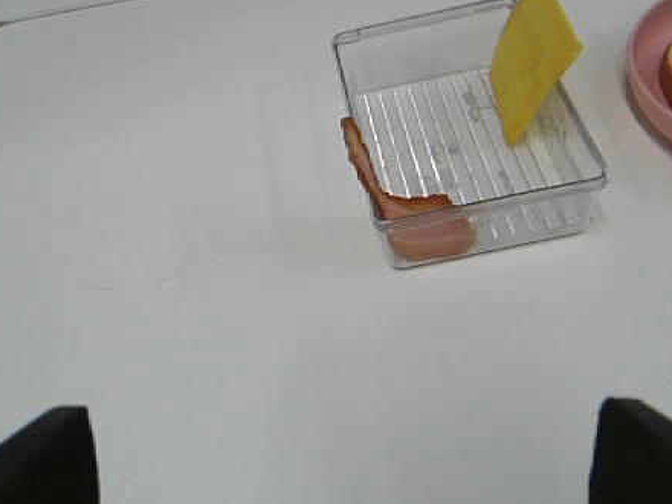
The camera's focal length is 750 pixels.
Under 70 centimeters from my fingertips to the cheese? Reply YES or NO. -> YES.
